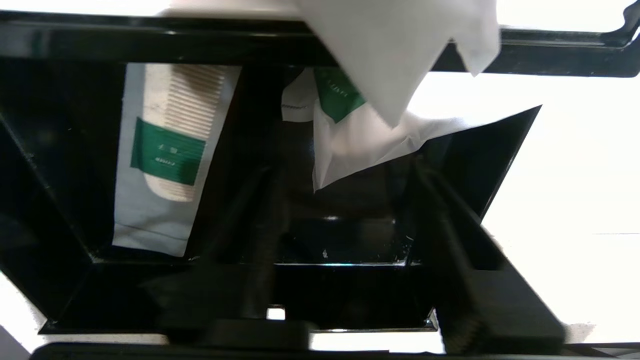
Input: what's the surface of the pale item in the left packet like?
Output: It has fine parallel ridges across part of it, like comb teeth.
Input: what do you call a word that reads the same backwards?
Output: It's called a palindrome.
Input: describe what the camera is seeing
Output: A wrist view looks down into a shiny black container holding a clear-fronted packet with a green band, with crumpled white wrapping to the right and dark blurry gripper fingers in front.
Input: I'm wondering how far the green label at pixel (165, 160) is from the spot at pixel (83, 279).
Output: 105 mm
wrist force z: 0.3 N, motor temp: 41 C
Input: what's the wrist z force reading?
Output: The wrist z force reads 0.3 N.
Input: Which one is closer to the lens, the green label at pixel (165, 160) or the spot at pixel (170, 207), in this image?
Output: the green label at pixel (165, 160)
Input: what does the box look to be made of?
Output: Glossy black plastic
